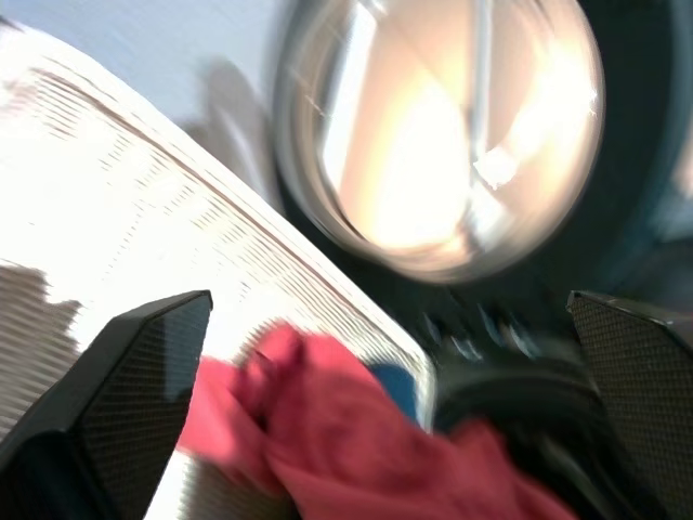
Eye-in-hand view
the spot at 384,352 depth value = 43 cm
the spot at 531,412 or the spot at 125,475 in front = The spot at 125,475
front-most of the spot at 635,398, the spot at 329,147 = The spot at 635,398
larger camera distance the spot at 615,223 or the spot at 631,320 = The spot at 615,223
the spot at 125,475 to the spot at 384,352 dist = 37 cm
